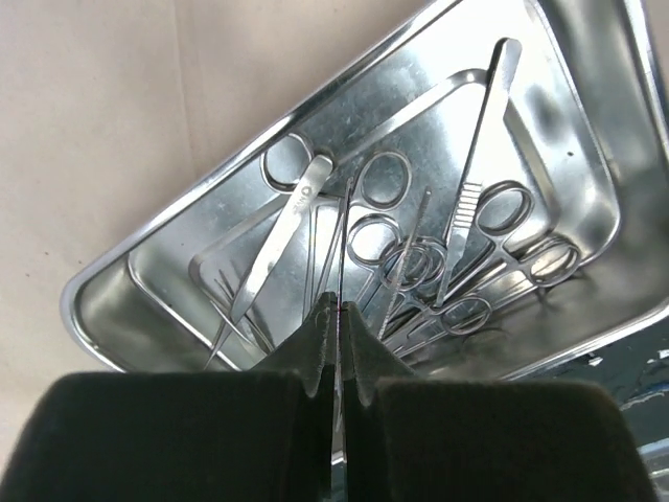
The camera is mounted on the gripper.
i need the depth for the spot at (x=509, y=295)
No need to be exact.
22cm
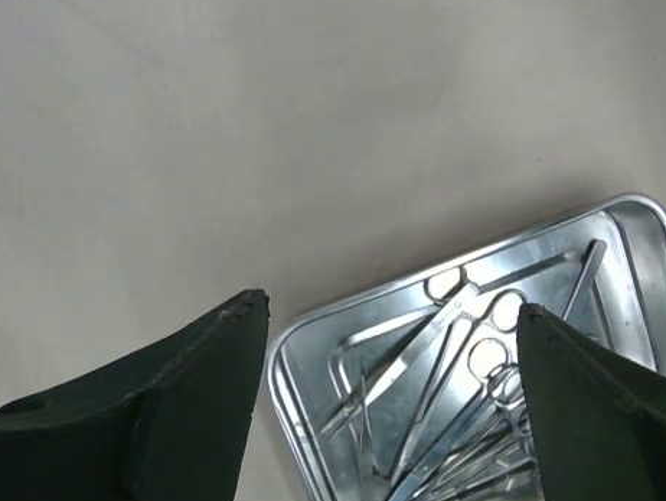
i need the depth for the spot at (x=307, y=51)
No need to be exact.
31cm
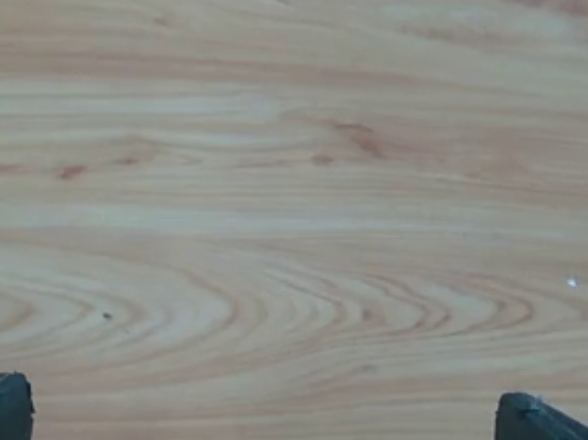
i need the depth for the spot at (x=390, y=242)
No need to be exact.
29cm
